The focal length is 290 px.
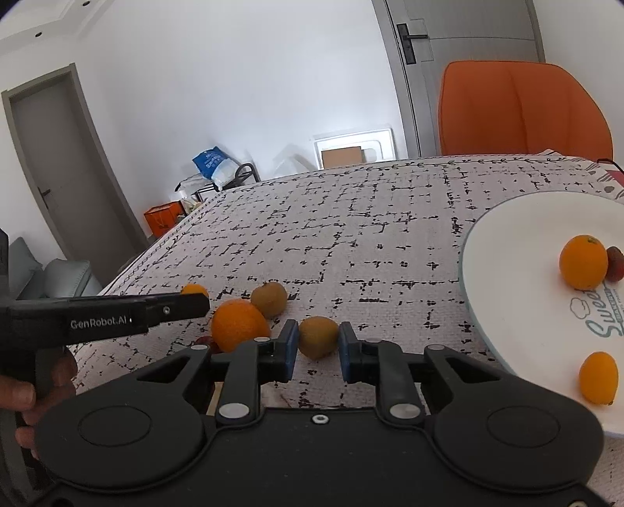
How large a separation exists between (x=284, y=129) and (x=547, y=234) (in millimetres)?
1727

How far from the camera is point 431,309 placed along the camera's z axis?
0.179 metres

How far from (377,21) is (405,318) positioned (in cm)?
158.9

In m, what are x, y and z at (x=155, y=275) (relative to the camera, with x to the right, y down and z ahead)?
(-0.207, 0.022, 0.322)

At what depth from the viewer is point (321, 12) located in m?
1.153

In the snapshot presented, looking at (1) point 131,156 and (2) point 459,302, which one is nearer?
(2) point 459,302

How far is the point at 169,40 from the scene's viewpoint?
4.543ft

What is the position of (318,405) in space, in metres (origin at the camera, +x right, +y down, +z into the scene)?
(-0.001, 0.081, 0.146)

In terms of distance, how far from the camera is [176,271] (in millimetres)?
312

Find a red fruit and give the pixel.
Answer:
(616, 263)

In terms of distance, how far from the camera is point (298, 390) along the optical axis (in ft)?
0.516

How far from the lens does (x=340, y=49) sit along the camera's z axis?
1.273 metres

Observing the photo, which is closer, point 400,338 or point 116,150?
point 400,338

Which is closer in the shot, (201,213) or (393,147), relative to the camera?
(201,213)

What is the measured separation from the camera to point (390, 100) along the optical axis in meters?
1.381

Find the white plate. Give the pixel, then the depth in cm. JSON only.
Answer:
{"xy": [507, 312], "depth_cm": 14.2}

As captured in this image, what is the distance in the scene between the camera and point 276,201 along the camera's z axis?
16.16 inches

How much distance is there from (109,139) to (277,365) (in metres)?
2.953

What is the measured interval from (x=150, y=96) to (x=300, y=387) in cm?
238.0

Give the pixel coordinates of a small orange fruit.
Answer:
(599, 377)

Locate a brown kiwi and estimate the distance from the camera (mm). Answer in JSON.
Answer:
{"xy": [318, 337], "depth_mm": 134}
